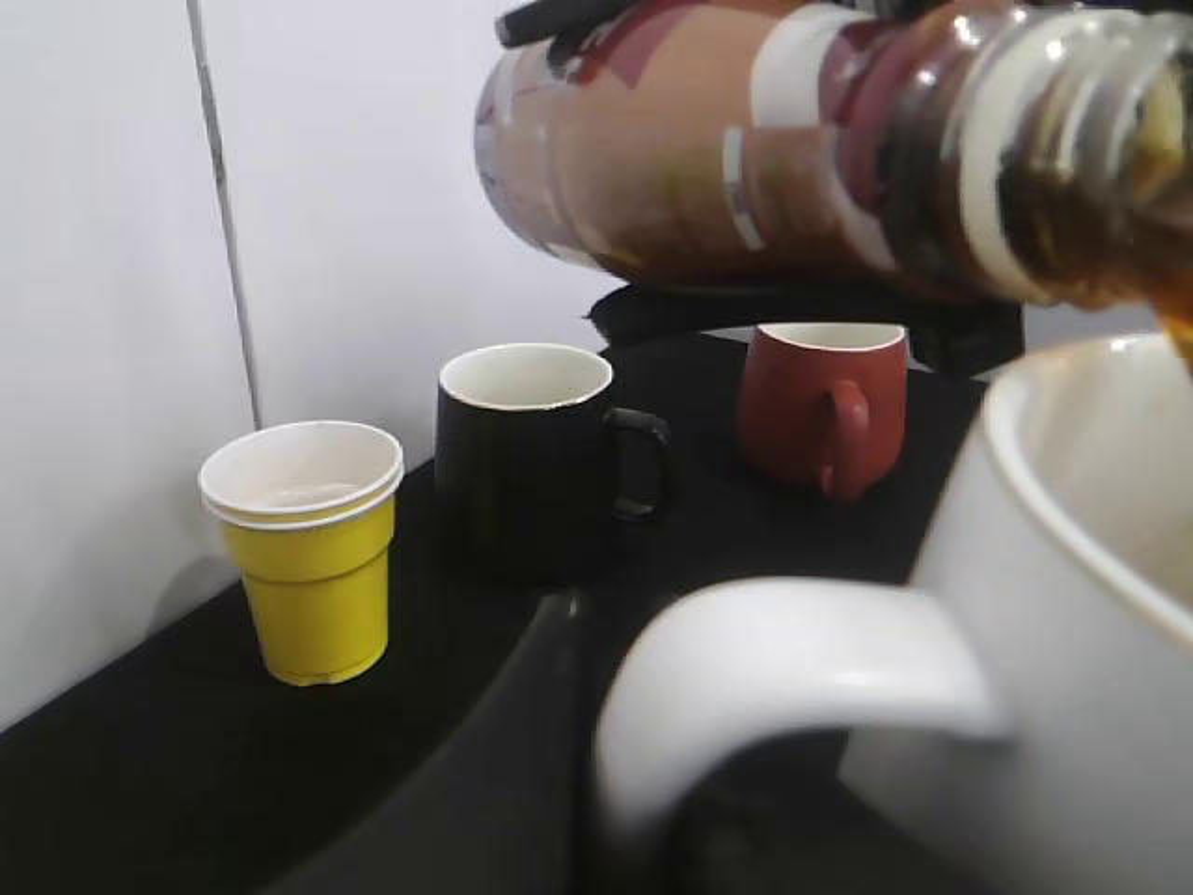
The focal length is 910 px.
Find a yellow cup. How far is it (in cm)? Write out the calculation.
Pixel: (332, 619)
Endpoints: (301, 424), (301, 685)
Size in the image = 685 − 424 = 261 px
Physical size ≈ 10.4 cm
Depth = focal length × physical size ÷ size in the image = 910 × 10.4 ÷ 261 = 36.3 cm
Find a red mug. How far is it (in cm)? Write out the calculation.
Pixel: (822, 409)
Endpoints: (739, 412), (905, 412)
Size in the image = 905 − 739 = 166 px
Physical size ≈ 9.1 cm
Depth = focal length × physical size ÷ size in the image = 910 × 9.1 ÷ 166 = 49.9 cm
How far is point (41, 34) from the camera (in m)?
0.309
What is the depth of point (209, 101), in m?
0.370
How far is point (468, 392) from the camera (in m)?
0.450
